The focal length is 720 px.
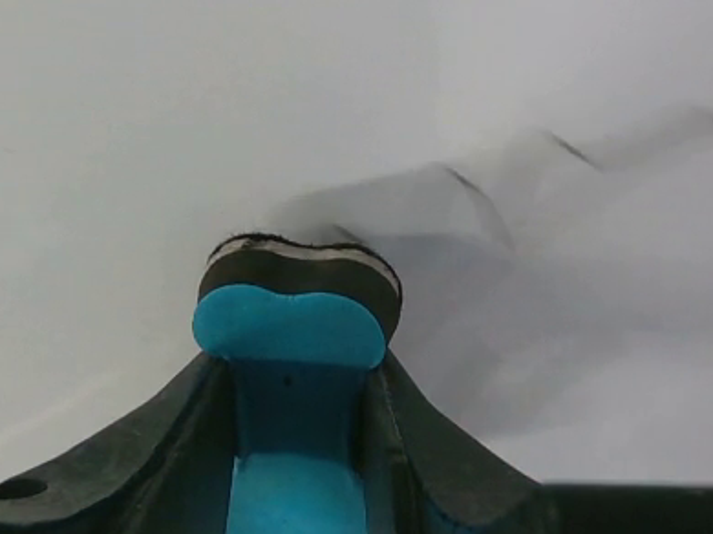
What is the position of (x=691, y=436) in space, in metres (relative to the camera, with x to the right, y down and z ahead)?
(0.075, 0.038, 0.164)

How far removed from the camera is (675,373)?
0.15 meters

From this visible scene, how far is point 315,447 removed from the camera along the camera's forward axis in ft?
0.45

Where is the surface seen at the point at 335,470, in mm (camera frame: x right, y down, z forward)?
(-4, 40, 140)

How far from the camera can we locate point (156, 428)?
0.09 metres

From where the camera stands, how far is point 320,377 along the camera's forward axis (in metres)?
0.13

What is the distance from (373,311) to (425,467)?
4.6 cm

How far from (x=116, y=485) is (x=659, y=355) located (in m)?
0.12

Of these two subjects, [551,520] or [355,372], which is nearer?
[551,520]

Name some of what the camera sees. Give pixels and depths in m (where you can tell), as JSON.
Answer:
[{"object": "blue eraser", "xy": [284, 326], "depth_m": 0.121}, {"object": "grey squiggle", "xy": [585, 161]}]

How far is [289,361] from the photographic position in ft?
0.41

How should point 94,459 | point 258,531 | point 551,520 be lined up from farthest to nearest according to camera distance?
point 258,531 → point 94,459 → point 551,520

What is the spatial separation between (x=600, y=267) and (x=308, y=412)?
0.06 m

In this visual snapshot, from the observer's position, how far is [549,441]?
0.566 feet

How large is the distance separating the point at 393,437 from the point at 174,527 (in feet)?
0.10

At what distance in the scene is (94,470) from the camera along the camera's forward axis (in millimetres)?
79

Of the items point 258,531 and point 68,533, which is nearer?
point 68,533

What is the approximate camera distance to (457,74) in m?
0.12
